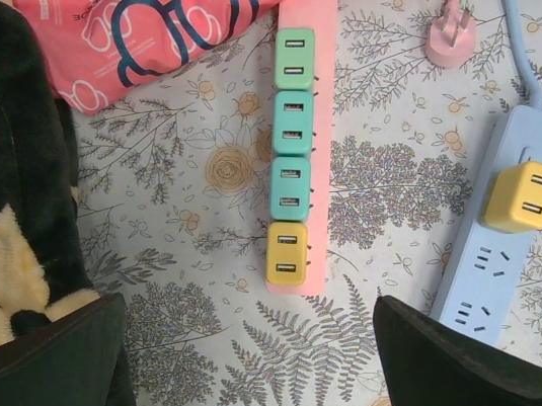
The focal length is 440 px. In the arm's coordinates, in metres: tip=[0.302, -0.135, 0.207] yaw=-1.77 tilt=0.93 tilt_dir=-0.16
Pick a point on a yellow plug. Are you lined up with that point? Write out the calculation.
Yellow plug: pixel (521, 195)
Going straight down, the gripper lands at: (266, 285)
Gap right in the image ~ 0.159 m
Gap up in the image ~ 0.058 m
Image right, in the arm's axes = (cos(yaw), sin(yaw)) = (cos(-1.77), sin(-1.77)) = (-0.198, -0.980)
Image up, in the arm's axes = (-sin(yaw), cos(yaw)) = (0.980, -0.198)
Move = gap right * image right + gap up * image up = 0.159 * (-0.198, -0.980) + 0.058 * (0.980, -0.198) = (0.025, -0.167) m
New position = tip + move = (0.302, -0.135) + (0.025, -0.167) = (0.327, -0.302) m
Distance to move = sqrt(0.025**2 + (-0.167)**2) = 0.169 m
Lined up (within 0.02 m)? 0.169 >= 0.02, so no
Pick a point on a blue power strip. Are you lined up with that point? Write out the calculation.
Blue power strip: pixel (483, 263)
Going straight down, the gripper lands at: (266, 285)
Gap right in the image ~ 0.157 m
Gap up in the image ~ 0.016 m
Image right, in the arm's axes = (cos(yaw), sin(yaw)) = (cos(-1.77), sin(-1.77)) = (-0.198, -0.980)
Image up, in the arm's axes = (-sin(yaw), cos(yaw)) = (0.980, -0.198)
Move = gap right * image right + gap up * image up = 0.157 * (-0.198, -0.980) + 0.016 * (0.980, -0.198) = (-0.015, -0.157) m
New position = tip + move = (0.302, -0.135) + (-0.015, -0.157) = (0.287, -0.292) m
Distance to move = sqrt((-0.015)**2 + (-0.157)**2) = 0.158 m
Lined up (within 0.02 m)? 0.158 >= 0.02, so no
